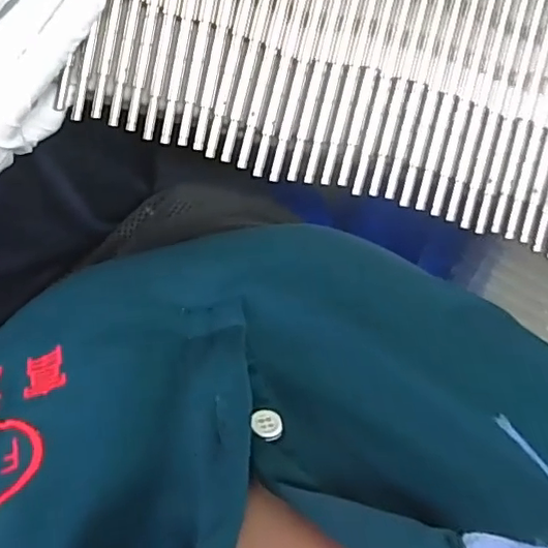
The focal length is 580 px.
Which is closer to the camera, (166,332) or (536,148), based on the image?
(166,332)

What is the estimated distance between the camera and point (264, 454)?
20.2 centimetres

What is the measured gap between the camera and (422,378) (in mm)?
233

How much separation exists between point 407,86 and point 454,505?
0.730ft

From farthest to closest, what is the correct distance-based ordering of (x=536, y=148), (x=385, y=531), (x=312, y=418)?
(x=536, y=148) → (x=312, y=418) → (x=385, y=531)

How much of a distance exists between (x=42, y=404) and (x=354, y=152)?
8.46 inches

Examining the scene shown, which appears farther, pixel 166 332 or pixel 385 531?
pixel 166 332

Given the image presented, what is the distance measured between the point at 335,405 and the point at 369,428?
1.3 cm

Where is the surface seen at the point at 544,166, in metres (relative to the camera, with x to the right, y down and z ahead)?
(0.155, -0.069, 0.380)

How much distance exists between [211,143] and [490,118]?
0.544 ft

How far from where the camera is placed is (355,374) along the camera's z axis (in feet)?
0.774

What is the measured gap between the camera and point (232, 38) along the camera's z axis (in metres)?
0.301

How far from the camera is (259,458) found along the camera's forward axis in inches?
7.89

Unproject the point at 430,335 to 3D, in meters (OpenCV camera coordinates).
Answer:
(0.056, 0.019, 0.250)

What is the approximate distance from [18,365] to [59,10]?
17.1 cm

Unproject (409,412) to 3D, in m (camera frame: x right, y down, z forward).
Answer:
(0.042, 0.042, 0.224)

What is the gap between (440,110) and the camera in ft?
1.150

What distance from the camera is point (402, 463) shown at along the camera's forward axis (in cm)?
21.0

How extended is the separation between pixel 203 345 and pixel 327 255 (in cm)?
7.7

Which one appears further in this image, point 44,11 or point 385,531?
point 44,11

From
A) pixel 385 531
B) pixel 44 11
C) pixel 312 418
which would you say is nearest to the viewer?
pixel 385 531

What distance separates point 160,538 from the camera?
192mm

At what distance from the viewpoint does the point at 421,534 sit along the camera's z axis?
17.5 cm
